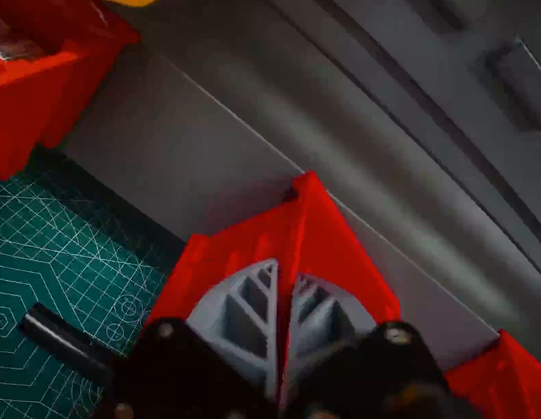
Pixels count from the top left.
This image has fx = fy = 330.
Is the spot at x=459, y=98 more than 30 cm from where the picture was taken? no
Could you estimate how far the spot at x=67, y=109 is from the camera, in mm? 138 mm
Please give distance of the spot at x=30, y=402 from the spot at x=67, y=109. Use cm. 15.0 cm
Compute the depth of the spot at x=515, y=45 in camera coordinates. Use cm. 13.2 cm
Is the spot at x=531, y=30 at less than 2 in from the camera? no
